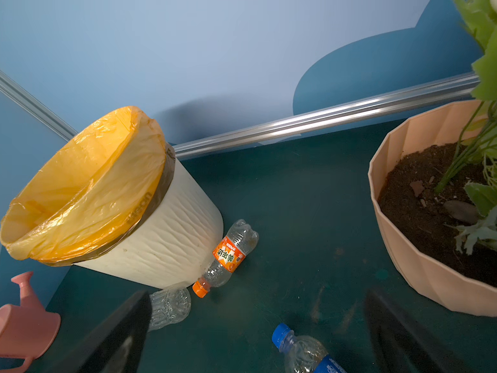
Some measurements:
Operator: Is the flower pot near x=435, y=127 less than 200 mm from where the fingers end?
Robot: nope
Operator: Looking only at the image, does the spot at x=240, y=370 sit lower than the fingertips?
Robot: Yep.
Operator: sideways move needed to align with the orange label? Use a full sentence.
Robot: Taken left-right from the claw, the orange label is located 38 mm to the left.
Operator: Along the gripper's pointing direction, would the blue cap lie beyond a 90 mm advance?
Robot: yep
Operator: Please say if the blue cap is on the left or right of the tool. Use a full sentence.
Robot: Aligning the TCP with the blue cap requires a shift to the right.
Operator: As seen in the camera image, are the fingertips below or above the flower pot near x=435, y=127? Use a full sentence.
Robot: In the camera image, the fingertips are below the flower pot near x=435, y=127.
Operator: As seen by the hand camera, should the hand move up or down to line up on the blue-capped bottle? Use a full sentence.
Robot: From the wrist cam's viewpoint, getting the tool on the blue-capped bottle means going down.
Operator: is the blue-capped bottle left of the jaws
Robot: nope
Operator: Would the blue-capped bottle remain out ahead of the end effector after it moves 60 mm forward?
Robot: yep
